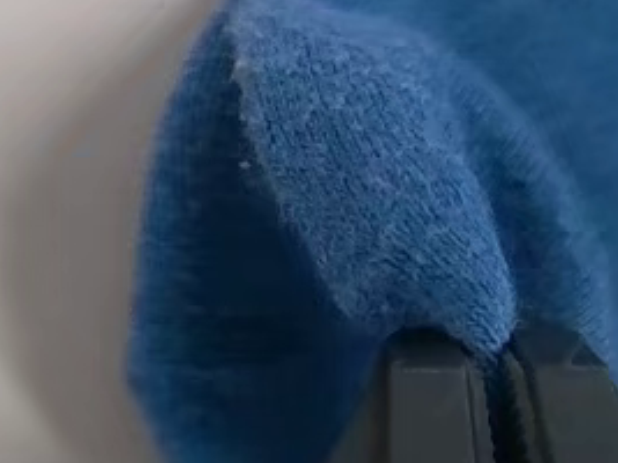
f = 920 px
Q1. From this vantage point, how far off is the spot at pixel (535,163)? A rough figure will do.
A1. The spot at pixel (535,163) sits about 11 centimetres away.

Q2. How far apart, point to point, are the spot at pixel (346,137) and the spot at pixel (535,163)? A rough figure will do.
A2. They're about 3 centimetres apart.

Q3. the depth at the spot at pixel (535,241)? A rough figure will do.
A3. Close to 10 centimetres.

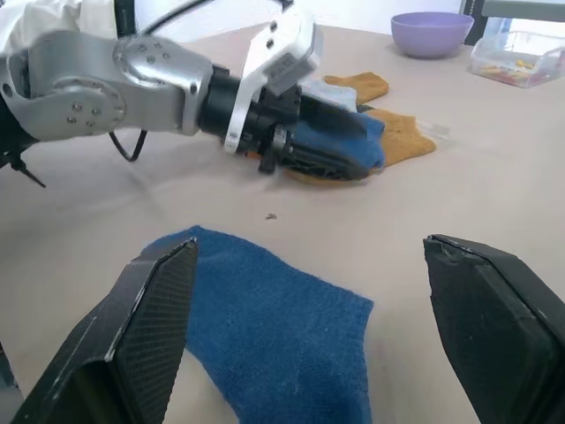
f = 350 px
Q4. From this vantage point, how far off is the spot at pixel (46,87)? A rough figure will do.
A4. The spot at pixel (46,87) sits about 22 centimetres away.

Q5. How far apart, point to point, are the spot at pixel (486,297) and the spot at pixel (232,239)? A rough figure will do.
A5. They're about 18 centimetres apart.

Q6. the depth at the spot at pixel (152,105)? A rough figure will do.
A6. Close to 24 centimetres.

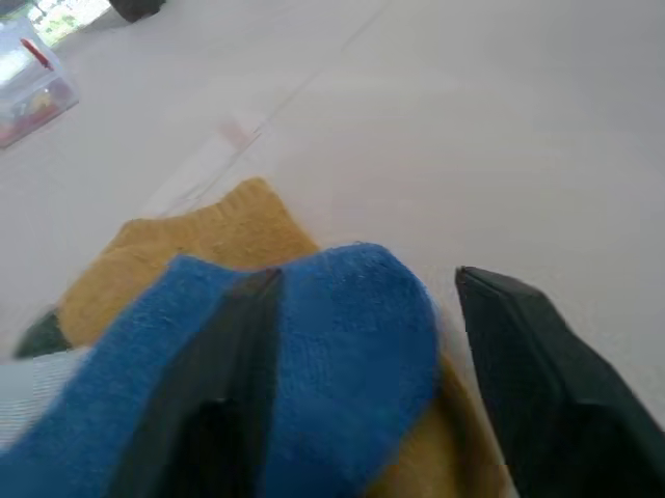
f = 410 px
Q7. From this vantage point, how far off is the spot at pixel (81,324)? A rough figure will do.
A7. The spot at pixel (81,324) sits about 14 centimetres away.

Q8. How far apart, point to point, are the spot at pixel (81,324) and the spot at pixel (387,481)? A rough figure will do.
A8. They're about 11 centimetres apart.

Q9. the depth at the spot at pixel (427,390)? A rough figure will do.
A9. Close to 10 centimetres.

